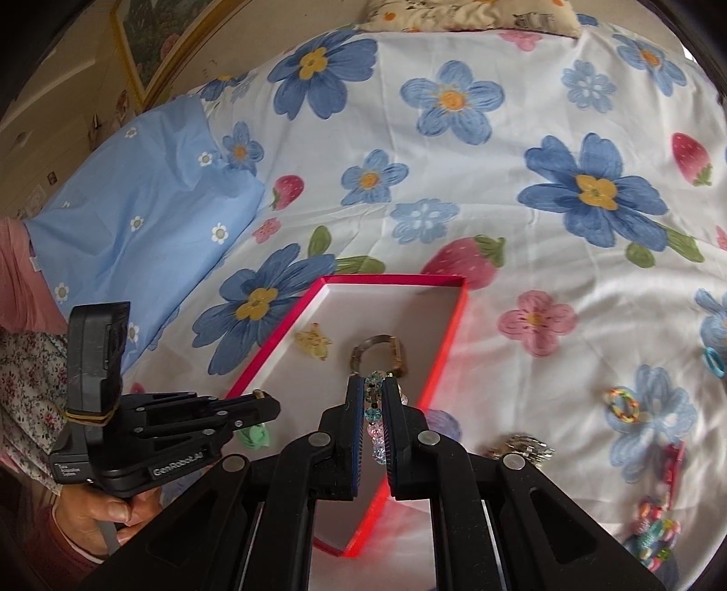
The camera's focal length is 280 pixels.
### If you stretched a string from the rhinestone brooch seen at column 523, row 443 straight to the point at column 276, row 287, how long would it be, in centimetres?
My estimate is 42.1 cm.

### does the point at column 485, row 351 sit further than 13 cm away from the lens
yep

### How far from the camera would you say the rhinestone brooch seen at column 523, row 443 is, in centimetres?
The camera is 17.2 cm from the rhinestone brooch seen at column 523, row 443.

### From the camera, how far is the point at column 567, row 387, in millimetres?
About 187 mm.

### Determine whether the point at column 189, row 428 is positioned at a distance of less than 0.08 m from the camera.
nope

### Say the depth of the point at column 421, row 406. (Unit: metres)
Maybe 0.204 m.

